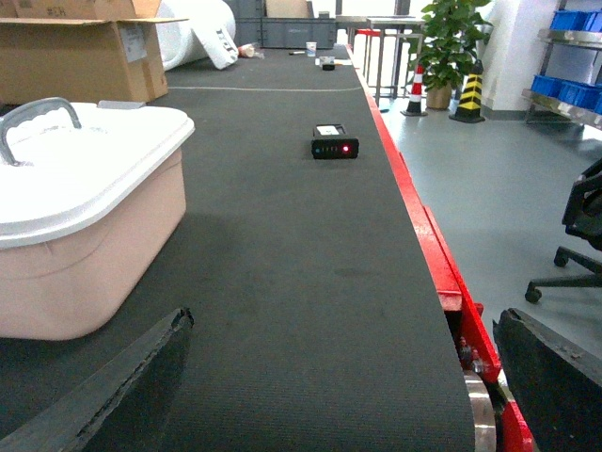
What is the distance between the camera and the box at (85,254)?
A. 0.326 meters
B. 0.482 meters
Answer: A
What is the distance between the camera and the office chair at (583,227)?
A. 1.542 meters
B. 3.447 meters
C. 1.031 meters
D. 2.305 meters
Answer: A
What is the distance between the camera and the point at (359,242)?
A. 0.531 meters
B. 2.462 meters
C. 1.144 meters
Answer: A
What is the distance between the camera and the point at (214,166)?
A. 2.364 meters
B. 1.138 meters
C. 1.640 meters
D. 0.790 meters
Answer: D
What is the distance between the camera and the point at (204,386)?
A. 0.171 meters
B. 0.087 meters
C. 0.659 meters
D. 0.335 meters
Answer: D
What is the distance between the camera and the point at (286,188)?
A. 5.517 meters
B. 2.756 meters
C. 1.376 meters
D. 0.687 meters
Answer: D
